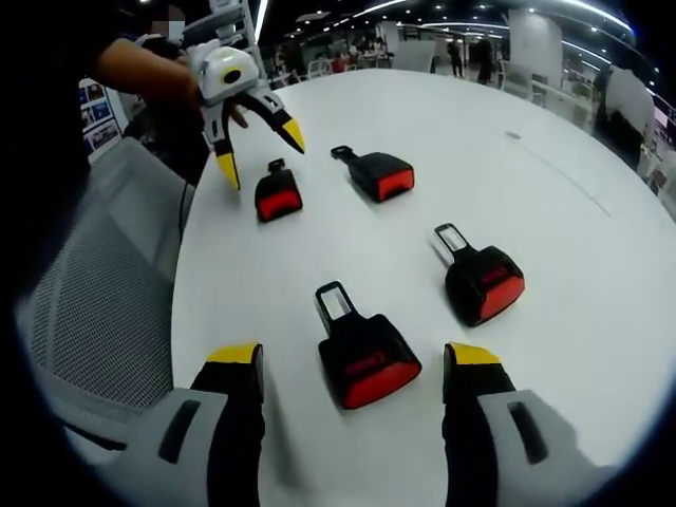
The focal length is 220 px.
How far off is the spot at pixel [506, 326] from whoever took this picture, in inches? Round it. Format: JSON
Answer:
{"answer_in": 5}
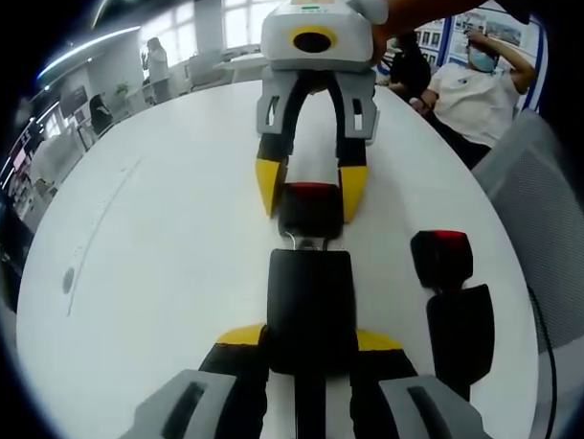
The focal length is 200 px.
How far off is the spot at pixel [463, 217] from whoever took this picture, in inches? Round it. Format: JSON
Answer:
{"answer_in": 7}
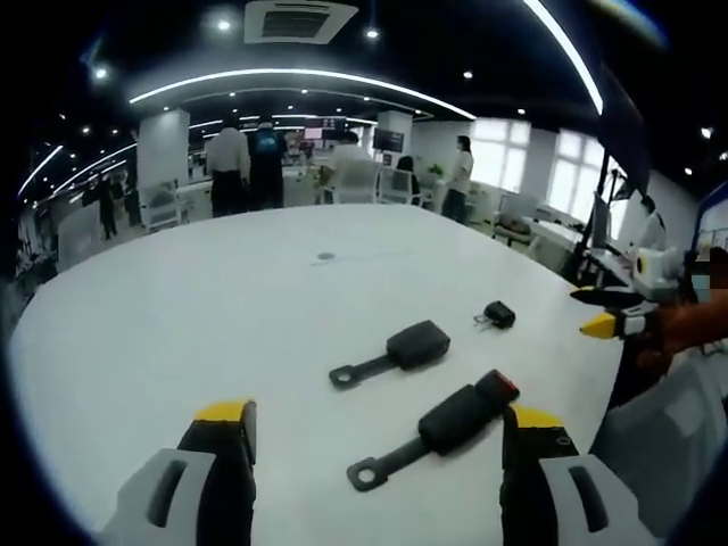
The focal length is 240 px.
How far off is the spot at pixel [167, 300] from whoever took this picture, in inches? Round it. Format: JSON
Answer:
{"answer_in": 12}
